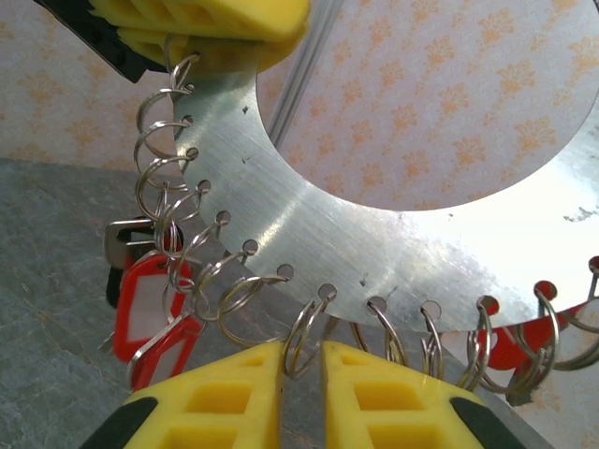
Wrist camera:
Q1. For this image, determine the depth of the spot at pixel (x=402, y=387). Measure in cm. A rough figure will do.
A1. 7cm.

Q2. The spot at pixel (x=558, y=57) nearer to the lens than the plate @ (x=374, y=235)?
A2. No.

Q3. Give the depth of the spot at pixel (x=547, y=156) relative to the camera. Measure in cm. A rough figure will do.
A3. 53cm.

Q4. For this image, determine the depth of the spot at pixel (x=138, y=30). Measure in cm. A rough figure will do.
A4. 12cm.

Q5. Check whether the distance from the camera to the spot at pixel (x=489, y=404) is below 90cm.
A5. Yes.

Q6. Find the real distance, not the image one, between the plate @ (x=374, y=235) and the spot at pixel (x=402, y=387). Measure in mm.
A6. 32mm.

